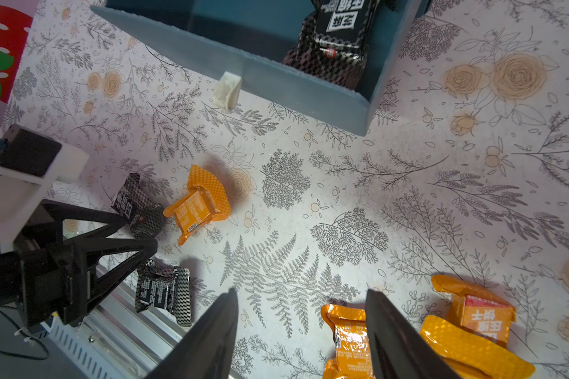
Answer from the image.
How far in front of the end effector tip, along its axis, is the crumpled orange cookie near column 473, row 332 (centimeters)? 4.1 cm
Which direction along each gripper axis, and how far, to get the fingertips on the folded orange cookie near column 347, row 340 (centimeters)? 4.4 cm to the right, 11.9 cm down, 5.4 cm forward
Up-down offset from the TCP line to the crumpled orange cookie near column 473, row 332, per the wrist camera (centimeters)? 8.4 cm down
Gripper needs to go left or right to reach the crumpled orange cookie near column 473, row 332? right
